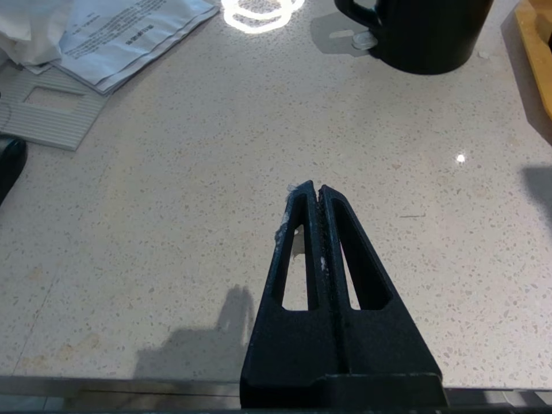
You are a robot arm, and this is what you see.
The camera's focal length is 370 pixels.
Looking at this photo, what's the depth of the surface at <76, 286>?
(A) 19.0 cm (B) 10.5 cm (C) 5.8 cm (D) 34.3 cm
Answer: D
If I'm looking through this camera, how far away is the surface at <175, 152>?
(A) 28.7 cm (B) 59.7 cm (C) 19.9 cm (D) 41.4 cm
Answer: D
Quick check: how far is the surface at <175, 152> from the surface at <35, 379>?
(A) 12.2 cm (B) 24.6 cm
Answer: B
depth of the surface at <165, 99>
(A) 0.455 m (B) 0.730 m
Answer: A
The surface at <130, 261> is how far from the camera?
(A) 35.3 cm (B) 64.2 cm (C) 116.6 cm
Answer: A
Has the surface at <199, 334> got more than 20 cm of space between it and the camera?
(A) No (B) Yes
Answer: B
